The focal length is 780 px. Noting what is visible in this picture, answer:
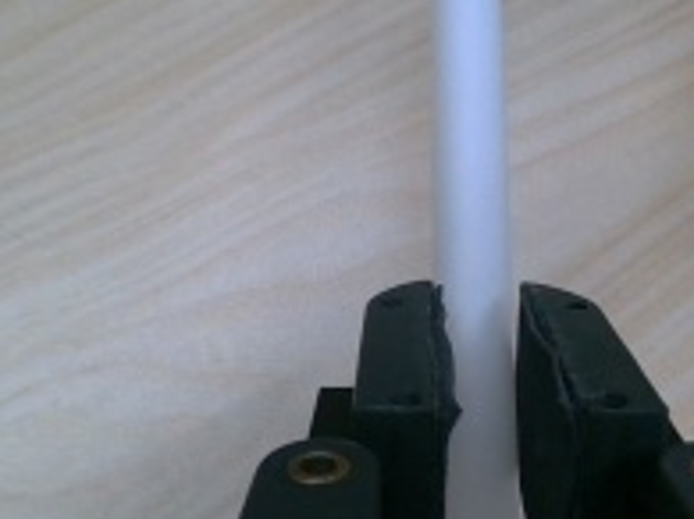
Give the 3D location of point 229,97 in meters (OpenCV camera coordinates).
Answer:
(-0.027, -0.038, 0.188)

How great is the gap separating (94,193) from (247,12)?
6.2 cm

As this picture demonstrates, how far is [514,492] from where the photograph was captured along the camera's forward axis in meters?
0.098

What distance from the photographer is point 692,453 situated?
7.2 cm

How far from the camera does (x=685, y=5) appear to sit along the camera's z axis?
20.1cm

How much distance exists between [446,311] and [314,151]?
76 millimetres

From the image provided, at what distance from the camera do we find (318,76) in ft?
0.625

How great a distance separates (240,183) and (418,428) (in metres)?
0.109

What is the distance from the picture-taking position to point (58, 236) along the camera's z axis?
0.561ft

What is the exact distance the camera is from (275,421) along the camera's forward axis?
5.92 inches

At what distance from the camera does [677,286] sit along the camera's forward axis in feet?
0.533

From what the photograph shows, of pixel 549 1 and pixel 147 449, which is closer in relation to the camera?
pixel 147 449

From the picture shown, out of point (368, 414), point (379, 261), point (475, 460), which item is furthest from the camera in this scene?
point (379, 261)

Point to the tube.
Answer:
(475, 154)

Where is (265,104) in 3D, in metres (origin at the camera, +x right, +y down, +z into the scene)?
(-0.019, -0.036, 0.187)

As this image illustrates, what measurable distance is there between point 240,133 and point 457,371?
9.6 centimetres

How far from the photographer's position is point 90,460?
0.485ft

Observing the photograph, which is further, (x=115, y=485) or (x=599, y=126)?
(x=599, y=126)
